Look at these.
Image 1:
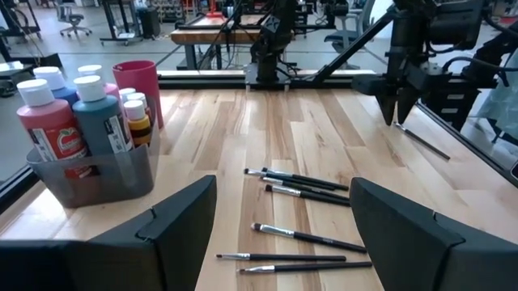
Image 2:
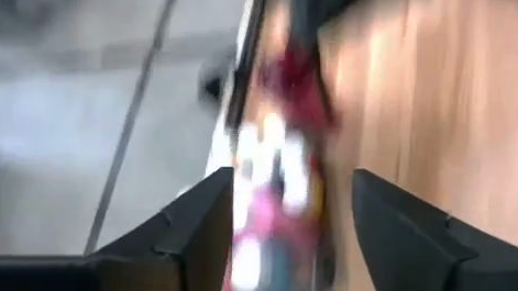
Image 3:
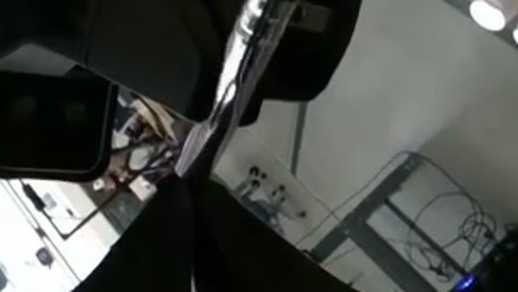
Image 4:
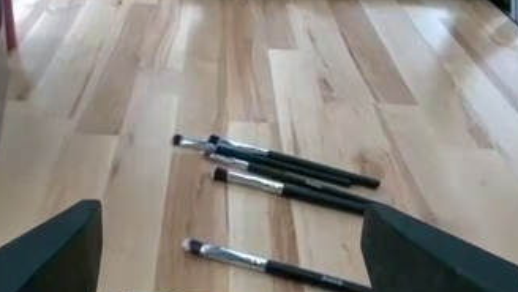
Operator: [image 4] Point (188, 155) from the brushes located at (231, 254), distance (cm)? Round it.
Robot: About 11 centimeters.
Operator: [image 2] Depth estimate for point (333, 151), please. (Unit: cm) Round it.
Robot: About 46 centimeters.
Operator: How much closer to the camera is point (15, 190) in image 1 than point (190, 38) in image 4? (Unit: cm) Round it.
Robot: 20 centimeters.
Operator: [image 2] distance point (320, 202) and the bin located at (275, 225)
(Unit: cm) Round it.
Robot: About 8 centimeters.
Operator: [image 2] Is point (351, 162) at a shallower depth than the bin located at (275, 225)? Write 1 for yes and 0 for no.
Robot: 0
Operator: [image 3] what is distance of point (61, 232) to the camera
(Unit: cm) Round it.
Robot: About 414 centimeters.
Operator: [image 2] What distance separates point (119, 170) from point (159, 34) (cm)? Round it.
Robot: About 88 centimeters.
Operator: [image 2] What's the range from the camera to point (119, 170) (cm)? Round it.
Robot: About 191 centimeters.
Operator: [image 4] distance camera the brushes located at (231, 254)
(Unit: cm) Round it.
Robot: About 32 centimeters.
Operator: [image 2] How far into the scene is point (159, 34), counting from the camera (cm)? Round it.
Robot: About 219 centimeters.
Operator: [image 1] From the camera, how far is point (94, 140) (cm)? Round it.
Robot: About 32 centimeters.
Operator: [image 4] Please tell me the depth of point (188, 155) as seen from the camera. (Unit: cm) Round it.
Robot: About 40 centimeters.
